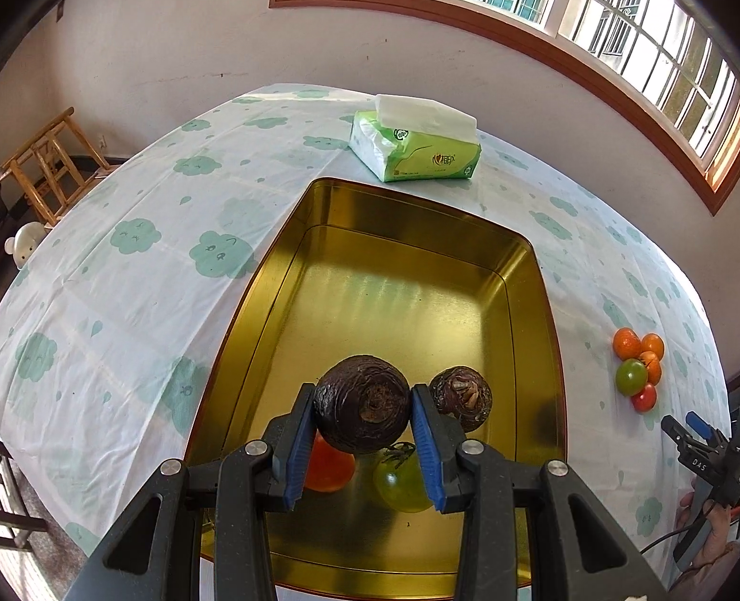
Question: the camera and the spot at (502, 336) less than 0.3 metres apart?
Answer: Yes.

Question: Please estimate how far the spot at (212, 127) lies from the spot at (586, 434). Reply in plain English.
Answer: Around 0.585 metres, point to point.

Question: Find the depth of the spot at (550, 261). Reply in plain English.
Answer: 0.285 metres, roughly.

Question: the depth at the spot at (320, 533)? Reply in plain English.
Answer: Depth: 0.116 metres.

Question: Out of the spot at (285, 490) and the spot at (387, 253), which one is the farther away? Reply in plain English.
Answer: The spot at (387, 253), by depth.

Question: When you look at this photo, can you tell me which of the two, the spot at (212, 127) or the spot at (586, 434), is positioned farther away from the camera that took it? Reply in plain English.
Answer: the spot at (212, 127)

